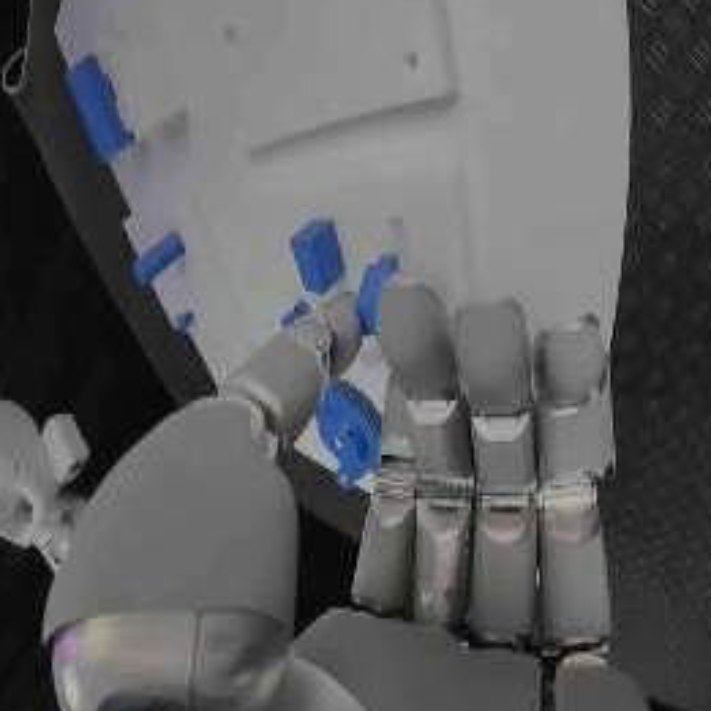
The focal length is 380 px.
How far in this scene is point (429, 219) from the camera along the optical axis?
0.128 meters

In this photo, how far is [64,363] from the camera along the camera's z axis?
1.819 ft

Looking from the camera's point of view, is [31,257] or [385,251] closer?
[385,251]

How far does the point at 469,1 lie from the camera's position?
3.49 inches

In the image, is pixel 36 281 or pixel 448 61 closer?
pixel 448 61

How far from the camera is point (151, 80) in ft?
0.538

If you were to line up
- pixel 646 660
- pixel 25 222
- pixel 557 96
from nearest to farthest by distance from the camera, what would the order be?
pixel 557 96, pixel 646 660, pixel 25 222

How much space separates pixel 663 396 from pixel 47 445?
460mm

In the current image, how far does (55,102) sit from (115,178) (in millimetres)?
153

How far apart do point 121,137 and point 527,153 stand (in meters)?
0.246

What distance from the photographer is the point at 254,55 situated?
0.131 meters

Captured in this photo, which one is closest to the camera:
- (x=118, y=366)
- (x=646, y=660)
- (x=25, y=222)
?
(x=646, y=660)

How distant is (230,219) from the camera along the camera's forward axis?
0.211m

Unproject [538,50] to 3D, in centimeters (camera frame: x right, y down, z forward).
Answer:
(5.2, -7.1, 8.6)

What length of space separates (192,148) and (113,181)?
0.194 meters

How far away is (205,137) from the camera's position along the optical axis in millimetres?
186

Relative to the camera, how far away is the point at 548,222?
109 mm

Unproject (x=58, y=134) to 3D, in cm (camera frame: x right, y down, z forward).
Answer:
(-38.0, -24.0, 35.7)

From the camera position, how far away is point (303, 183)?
0.161m

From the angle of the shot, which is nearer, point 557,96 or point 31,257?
point 557,96

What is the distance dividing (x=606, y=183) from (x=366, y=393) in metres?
0.157

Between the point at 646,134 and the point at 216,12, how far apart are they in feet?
0.549

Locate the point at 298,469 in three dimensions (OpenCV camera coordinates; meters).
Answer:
(-0.066, 0.105, 0.413)
